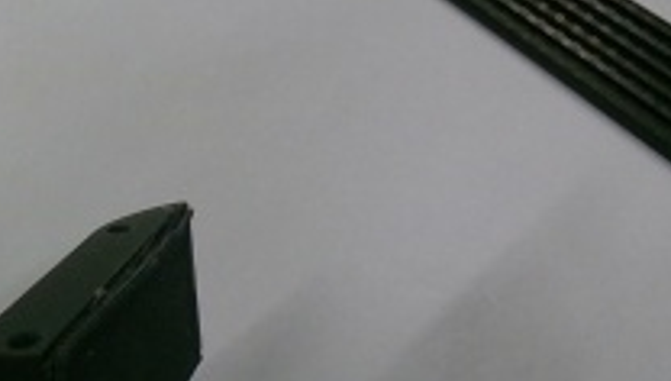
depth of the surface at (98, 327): 2.7 in
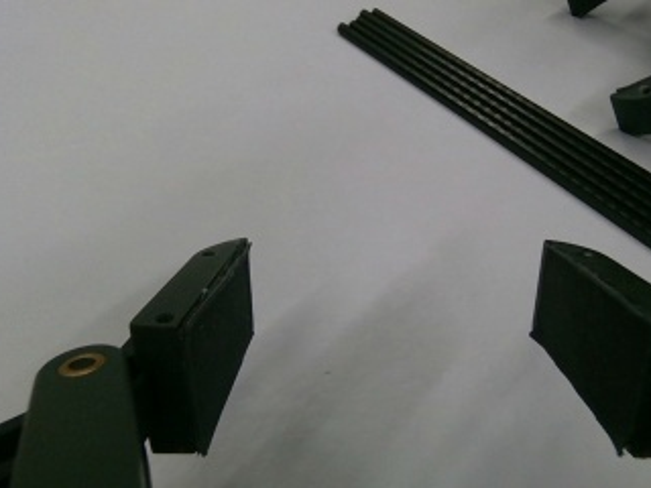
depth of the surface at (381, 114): 6.6 in
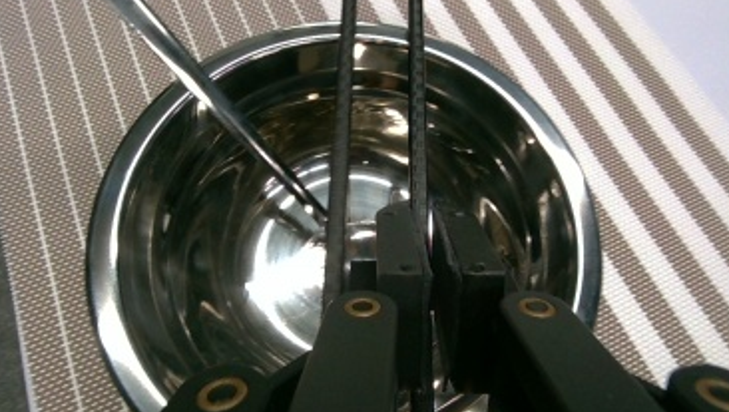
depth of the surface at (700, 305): 6.4 in
